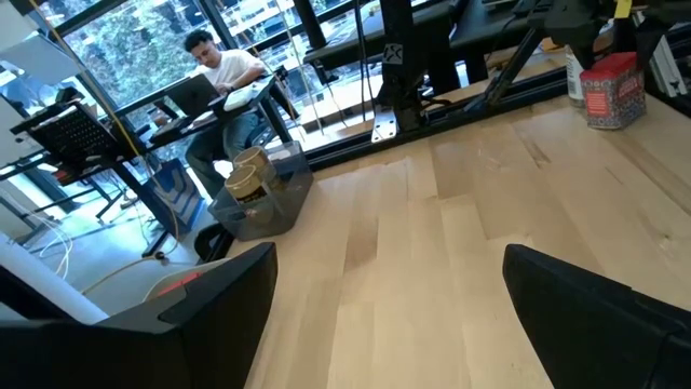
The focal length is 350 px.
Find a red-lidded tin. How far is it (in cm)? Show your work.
Position in the image: (612, 81)
Edges: (608, 55), (620, 127)
Size in pixels = √((620 - 608)² + (127 - 55)²) = 73 px
Real size ≈ 10.1 cm
Distance = focal length · real size / size in pixels = 350 · 10.1 / 73 = 48.4 cm
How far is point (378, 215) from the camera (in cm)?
54.1
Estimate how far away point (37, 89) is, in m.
3.258
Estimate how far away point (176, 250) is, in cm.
263.1
